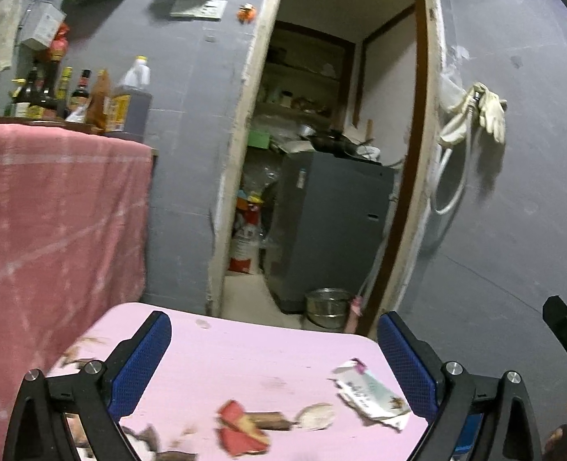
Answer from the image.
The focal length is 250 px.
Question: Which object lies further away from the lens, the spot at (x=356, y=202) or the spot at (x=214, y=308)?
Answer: the spot at (x=356, y=202)

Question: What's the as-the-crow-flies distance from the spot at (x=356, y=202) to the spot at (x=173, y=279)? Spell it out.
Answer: three feet

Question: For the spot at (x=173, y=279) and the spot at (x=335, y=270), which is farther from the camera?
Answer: the spot at (x=335, y=270)

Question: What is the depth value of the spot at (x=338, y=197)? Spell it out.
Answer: four feet

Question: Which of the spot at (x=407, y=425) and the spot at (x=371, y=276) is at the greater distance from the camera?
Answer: the spot at (x=371, y=276)

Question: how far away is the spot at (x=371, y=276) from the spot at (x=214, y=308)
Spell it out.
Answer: three feet

